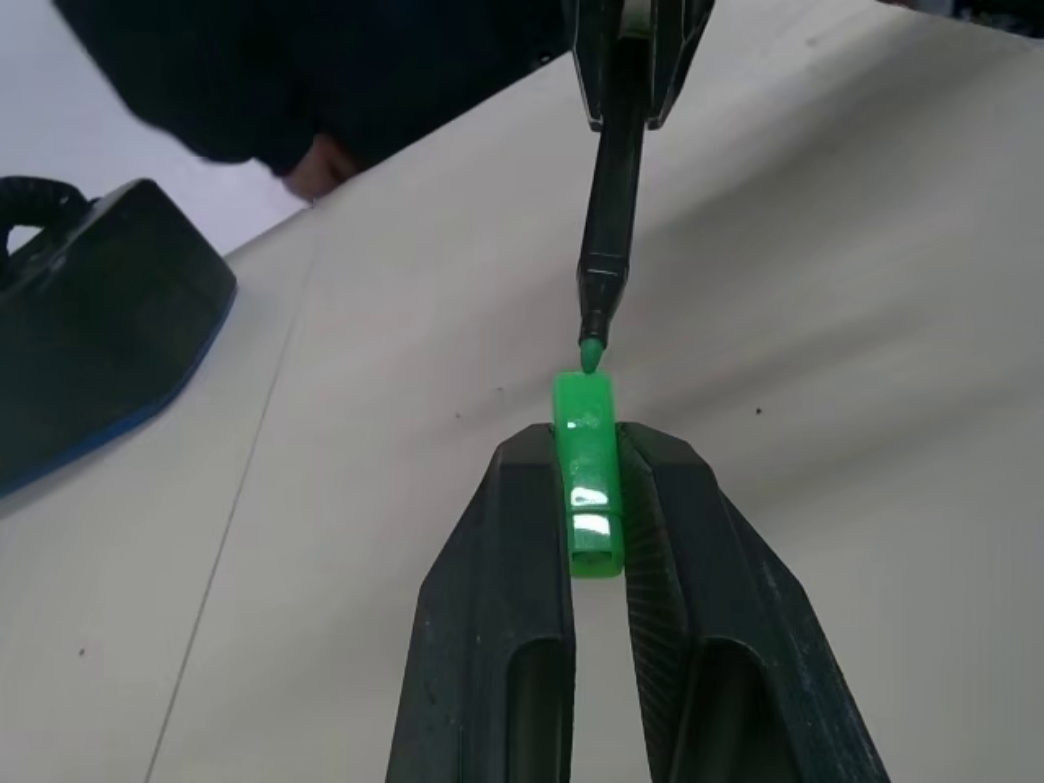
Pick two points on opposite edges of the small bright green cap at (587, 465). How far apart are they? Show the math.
Physical size: about 3.1 cm
Endpoints: (580, 373), (596, 576)
Size in pixels = sqrt((596 - 580)^2 + (576 - 373)^2) = 204 px
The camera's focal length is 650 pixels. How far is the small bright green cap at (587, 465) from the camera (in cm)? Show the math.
Depth = focal length * physical size / size in pixels = 650 * 3.1 / 204 = 9.9 cm
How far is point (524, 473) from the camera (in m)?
0.079
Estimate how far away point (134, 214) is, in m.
0.447
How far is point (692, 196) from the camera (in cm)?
28.6
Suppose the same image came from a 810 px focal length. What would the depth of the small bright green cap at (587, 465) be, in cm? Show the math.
Depth = focal length * physical size / size in pixels = 810 * 3.1 / 204 = 12.3 cm
